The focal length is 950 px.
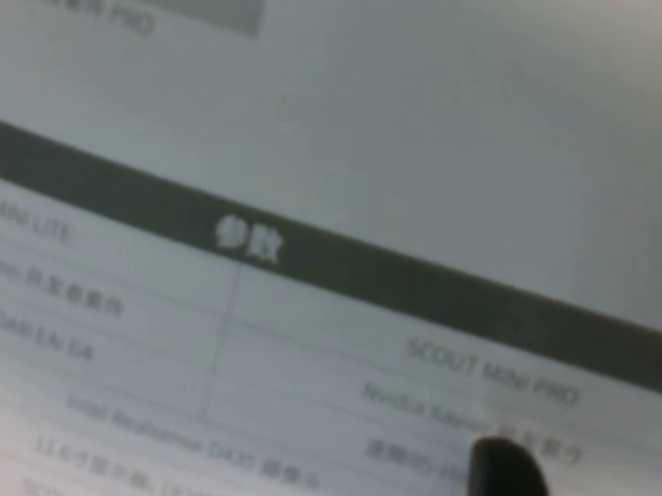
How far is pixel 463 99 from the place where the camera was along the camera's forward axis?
0.362 feet

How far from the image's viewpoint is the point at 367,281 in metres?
0.116

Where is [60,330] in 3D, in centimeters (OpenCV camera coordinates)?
(-3.6, 1.1, 12.6)

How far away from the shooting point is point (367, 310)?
0.117m

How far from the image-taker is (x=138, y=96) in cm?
11.7

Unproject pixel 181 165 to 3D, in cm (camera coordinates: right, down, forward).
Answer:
(-1.9, -1.0, 11.7)

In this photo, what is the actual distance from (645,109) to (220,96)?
0.049 metres

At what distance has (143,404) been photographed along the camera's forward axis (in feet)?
0.413

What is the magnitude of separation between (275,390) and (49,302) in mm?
32

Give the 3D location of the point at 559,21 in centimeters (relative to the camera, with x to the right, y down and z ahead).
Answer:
(2.5, -2.5, 10.7)

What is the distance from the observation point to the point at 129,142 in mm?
118

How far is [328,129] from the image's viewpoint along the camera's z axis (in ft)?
0.372

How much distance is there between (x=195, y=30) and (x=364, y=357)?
0.147ft

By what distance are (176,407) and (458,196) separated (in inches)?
1.82

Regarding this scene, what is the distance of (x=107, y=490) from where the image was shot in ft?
0.427

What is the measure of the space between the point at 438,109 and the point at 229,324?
0.123ft

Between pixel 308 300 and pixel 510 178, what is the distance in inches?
1.13

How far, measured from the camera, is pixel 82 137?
0.119 m
